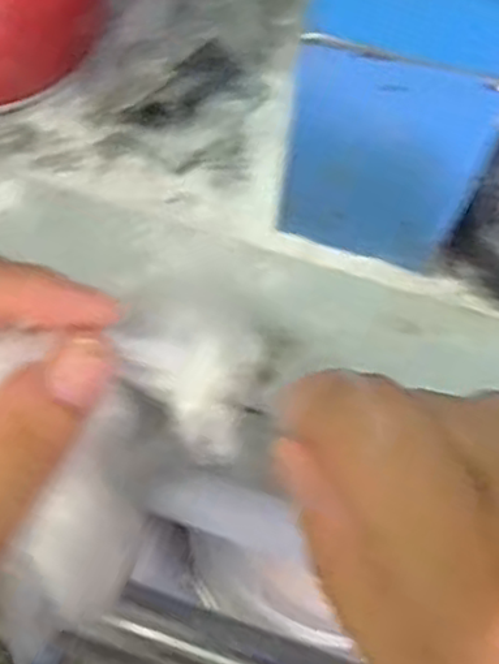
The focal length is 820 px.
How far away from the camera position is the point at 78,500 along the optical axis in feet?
0.65

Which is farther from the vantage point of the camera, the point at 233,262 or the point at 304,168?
the point at 233,262

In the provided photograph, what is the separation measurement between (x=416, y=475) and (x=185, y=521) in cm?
13.0

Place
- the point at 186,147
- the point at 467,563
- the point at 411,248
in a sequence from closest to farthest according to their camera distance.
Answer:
1. the point at 467,563
2. the point at 411,248
3. the point at 186,147

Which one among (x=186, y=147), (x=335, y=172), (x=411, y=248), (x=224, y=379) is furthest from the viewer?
(x=186, y=147)

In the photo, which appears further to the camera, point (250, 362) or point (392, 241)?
point (392, 241)

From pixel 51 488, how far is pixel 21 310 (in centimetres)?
4.2

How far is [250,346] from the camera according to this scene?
19.7 centimetres

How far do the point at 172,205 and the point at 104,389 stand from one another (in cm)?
9.1

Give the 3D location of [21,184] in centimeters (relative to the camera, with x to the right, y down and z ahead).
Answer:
(-7.5, -4.9, 26.3)

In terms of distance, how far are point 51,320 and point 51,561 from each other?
0.06 metres

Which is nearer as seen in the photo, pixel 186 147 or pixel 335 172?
pixel 335 172

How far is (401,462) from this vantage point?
0.15m

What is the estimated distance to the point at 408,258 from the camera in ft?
0.81

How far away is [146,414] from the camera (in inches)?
7.95

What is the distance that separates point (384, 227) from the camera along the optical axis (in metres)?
0.24

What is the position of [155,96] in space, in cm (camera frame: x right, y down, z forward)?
(-3.3, -8.4, 28.2)

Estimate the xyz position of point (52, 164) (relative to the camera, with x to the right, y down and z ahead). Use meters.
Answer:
(-0.067, -0.056, 0.270)

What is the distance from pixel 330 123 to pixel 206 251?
69 millimetres

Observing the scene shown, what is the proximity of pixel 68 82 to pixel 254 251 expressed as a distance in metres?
0.10

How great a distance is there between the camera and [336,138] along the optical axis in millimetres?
209

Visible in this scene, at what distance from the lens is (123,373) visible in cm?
19.3

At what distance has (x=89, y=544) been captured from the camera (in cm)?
20.4
